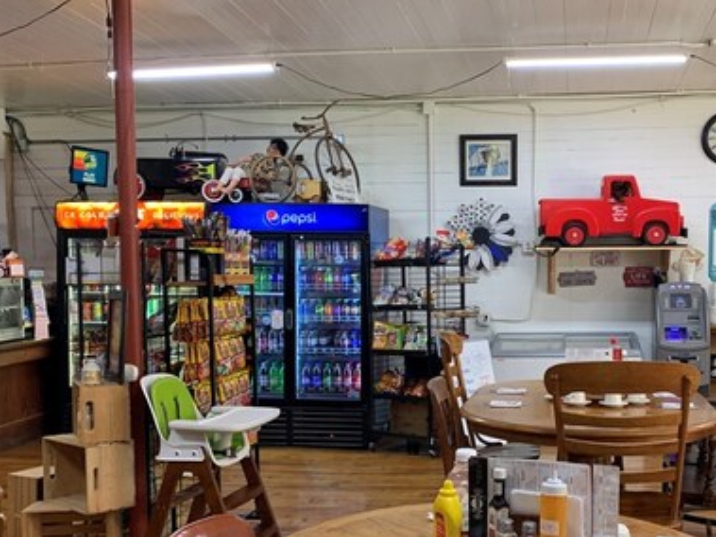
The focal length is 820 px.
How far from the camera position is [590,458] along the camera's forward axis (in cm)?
352

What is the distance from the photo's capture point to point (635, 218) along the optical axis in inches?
279

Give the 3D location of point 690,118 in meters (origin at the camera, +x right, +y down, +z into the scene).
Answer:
(3.12, -1.41, 7.50)

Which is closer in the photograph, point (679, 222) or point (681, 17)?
point (681, 17)

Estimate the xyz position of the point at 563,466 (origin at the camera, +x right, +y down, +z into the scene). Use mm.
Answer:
(461, 442, 1770)

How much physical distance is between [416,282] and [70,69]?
3454 mm

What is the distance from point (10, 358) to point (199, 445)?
390cm

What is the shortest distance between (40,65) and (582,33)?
429 centimetres

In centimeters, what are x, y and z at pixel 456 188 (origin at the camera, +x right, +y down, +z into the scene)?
(96, -78, 795)

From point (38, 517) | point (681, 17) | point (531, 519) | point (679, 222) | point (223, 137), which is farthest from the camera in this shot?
point (223, 137)

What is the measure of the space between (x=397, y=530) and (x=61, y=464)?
9.87 feet

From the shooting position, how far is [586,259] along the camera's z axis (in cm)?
767

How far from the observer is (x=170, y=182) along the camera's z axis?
7.66m

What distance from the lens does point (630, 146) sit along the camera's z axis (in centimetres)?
762

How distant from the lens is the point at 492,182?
310 inches

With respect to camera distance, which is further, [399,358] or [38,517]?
[399,358]

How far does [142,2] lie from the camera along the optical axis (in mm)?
5325

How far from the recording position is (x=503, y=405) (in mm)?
4010

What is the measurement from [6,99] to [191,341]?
15.1 ft

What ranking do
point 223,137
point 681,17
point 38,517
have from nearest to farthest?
1. point 38,517
2. point 681,17
3. point 223,137

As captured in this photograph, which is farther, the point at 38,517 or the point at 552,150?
the point at 552,150

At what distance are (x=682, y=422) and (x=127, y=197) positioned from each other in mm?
3018

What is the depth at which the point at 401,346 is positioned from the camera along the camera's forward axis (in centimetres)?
711
